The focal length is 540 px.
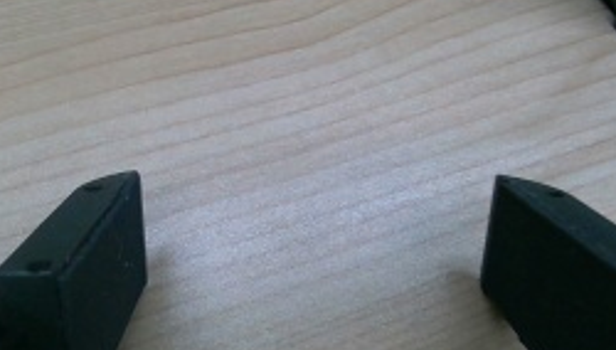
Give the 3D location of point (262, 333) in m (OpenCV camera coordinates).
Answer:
(-0.009, 0.031, 0.105)

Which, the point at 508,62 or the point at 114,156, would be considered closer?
the point at 114,156

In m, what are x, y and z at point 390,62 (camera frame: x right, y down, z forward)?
(0.021, -0.029, 0.141)

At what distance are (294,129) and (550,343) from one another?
0.072m

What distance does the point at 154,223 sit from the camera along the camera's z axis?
0.114 metres

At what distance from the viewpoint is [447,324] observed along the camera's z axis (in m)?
0.109

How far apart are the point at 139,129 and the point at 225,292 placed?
45 millimetres

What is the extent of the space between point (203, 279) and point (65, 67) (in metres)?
0.067

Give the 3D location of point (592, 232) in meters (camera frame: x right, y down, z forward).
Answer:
(0.036, 0.007, 0.071)

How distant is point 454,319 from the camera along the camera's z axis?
110 millimetres

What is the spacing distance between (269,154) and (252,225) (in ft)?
0.061

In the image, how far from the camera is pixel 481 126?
13.3 cm

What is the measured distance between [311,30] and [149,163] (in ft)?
0.186

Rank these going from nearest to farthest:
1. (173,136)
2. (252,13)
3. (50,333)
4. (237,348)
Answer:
(50,333) < (237,348) < (173,136) < (252,13)

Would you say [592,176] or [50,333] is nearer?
[50,333]

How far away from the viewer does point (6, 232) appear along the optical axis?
110 mm

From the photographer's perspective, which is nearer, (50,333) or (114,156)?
(50,333)

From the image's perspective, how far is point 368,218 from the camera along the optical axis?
11.9cm

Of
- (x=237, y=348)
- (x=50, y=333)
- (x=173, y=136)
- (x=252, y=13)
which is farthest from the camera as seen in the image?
(x=252, y=13)

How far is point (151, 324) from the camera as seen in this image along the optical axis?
0.341ft

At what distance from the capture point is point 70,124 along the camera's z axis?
12.4 cm

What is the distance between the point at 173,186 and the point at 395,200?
0.050 metres

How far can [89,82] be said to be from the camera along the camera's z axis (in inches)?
5.13
